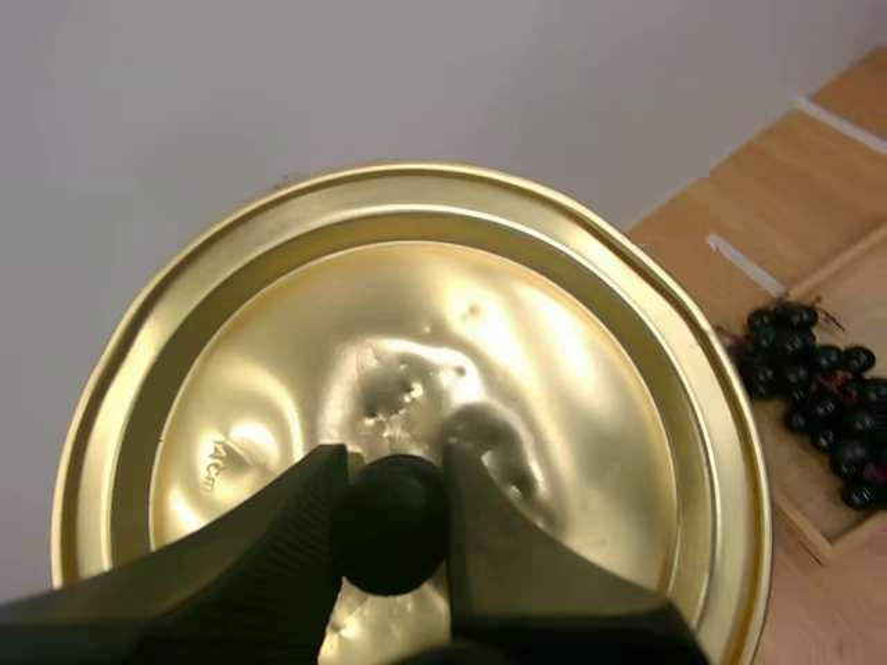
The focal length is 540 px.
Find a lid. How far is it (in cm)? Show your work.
Pixel: (398, 308)
Opposite edges: (103, 356), (754, 433)
Size in the image = sqrt((754 - 103)^2 + (433 - 356)^2) = 656 px
Real size: about 16.3 cm
Depth = focal length * real size / size in the image = 540 * 16.3 / 656 = 13.4 cm
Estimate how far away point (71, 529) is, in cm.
13.7
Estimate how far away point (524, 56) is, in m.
0.328
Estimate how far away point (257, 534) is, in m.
0.080
